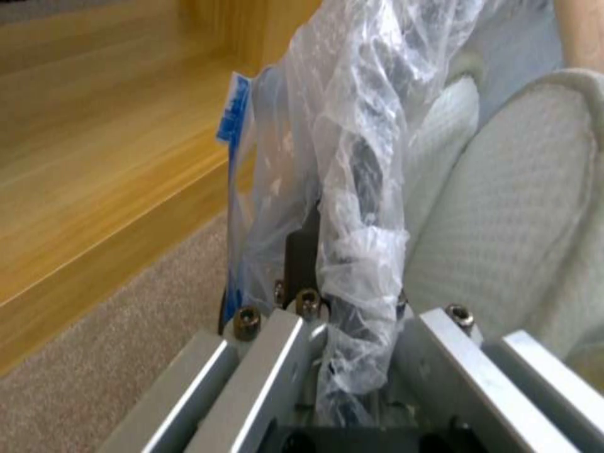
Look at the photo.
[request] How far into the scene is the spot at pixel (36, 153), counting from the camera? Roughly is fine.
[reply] 39 centimetres
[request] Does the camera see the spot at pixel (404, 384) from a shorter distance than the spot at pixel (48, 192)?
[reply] yes
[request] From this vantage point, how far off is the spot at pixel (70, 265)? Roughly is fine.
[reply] 34 centimetres
